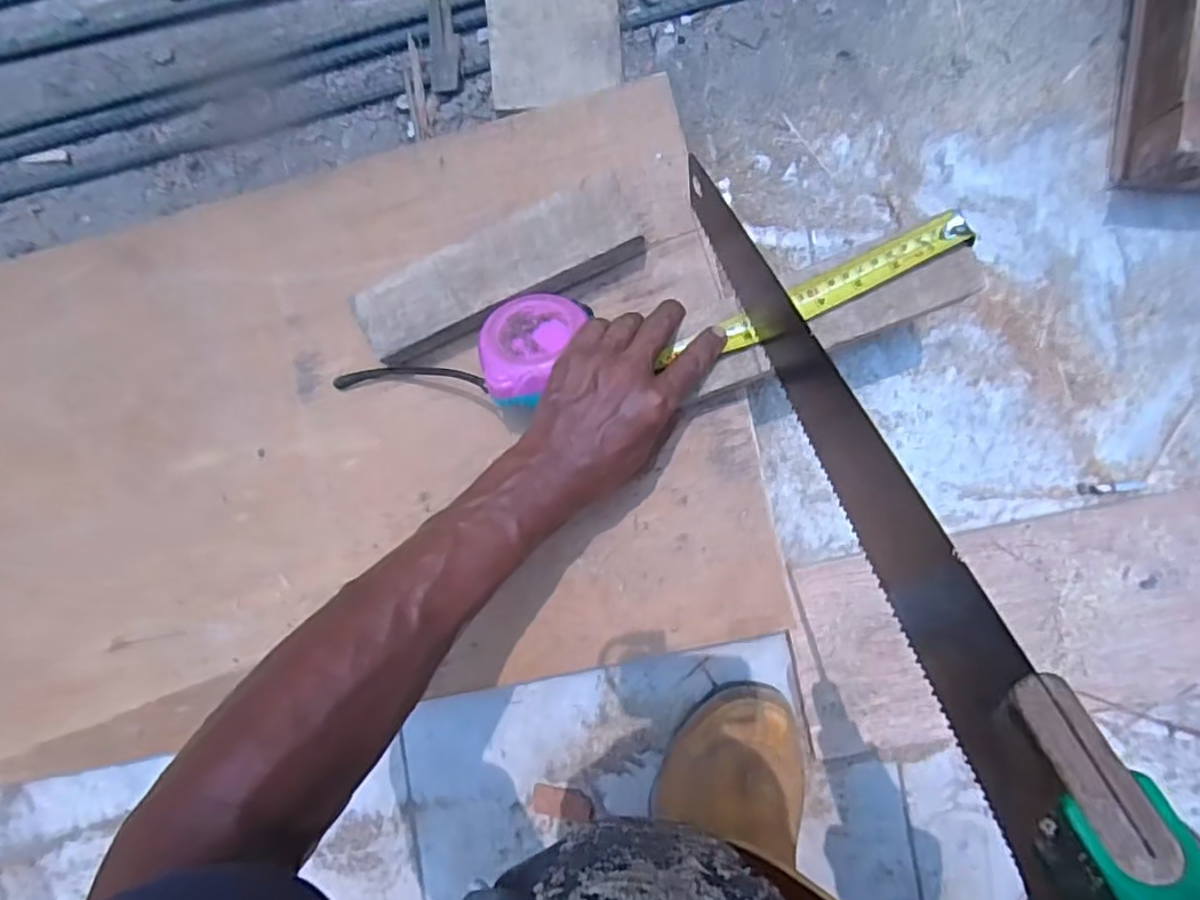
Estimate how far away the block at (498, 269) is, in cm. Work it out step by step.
Opposite edges: (365, 335), (635, 207)
Physical size ≈ 21.0 cm
Apparent size = √((635 − 365)² + (335 − 207)²) = 299 px
Focal length ≈ 660 px
Depth = focal length × physical size / apparent size = 660 × 21.0 / 299 = 46.4 cm
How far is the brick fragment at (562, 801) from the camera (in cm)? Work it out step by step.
Opposite edges: (529, 799), (595, 811)
Physical size ≈ 5.4 cm
Apparent size = √((595 − 529)² + (811 − 799)²) = 67 px
Depth = focal length × physical size / apparent size = 660 × 5.4 / 67 = 53.2 cm
